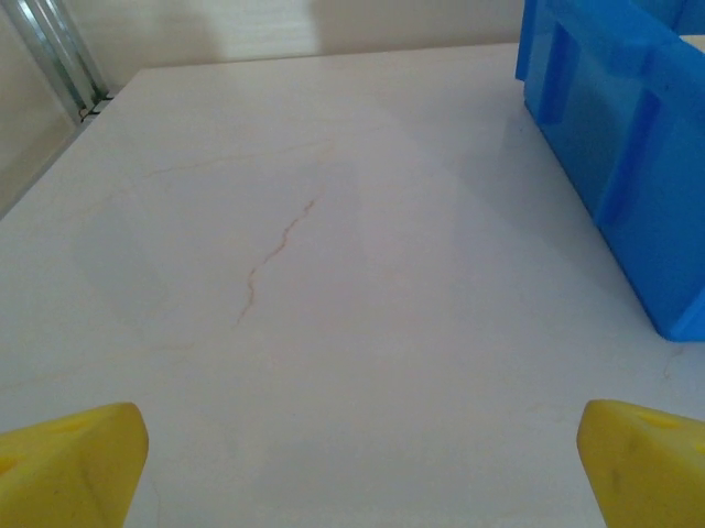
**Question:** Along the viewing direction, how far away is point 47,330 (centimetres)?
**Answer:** 21.0 centimetres

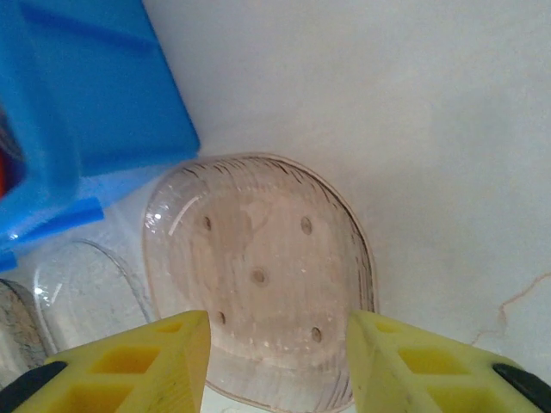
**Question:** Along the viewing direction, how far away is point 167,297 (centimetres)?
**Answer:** 24.1 centimetres

